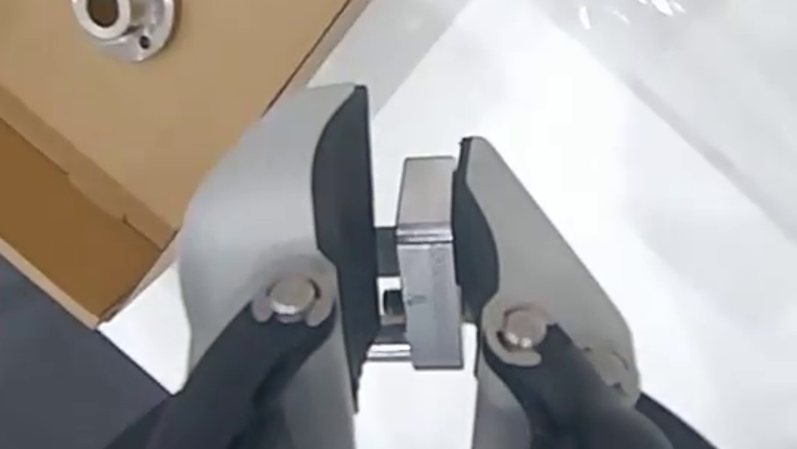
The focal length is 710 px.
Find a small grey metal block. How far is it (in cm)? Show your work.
Pixel: (428, 263)
Edge pixels: (417, 157), (417, 369)
Size in pixels = 369 - 157 = 212 px
Physical size ≈ 3.9 cm
Distance from the camera = focal length · physical size / size in pixels = 710 · 3.9 / 212 = 13.1 cm
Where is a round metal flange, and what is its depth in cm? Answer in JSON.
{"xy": [122, 2], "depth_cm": 34.9}
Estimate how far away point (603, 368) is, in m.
0.088
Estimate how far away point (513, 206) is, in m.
0.115
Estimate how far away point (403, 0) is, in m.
0.329
